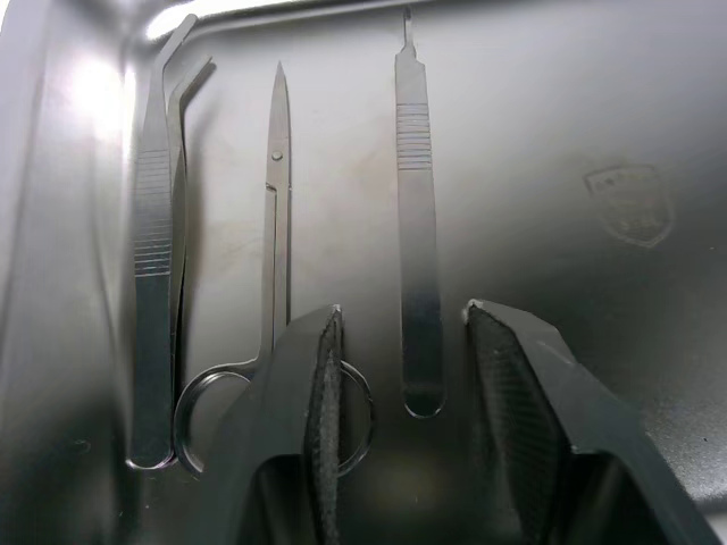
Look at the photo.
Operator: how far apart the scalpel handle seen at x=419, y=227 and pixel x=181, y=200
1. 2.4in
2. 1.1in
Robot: 1. 2.4in
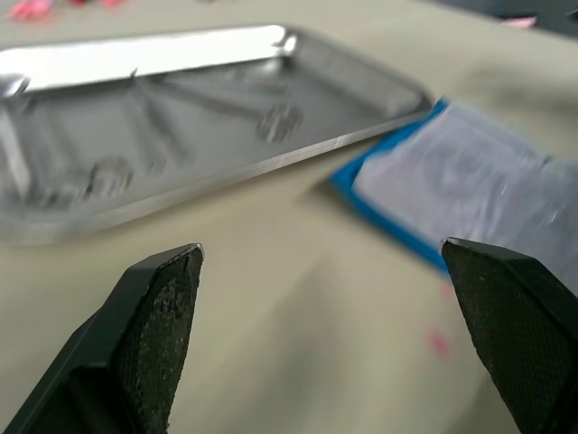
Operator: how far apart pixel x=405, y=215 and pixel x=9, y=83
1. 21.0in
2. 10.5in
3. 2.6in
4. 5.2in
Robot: 2. 10.5in
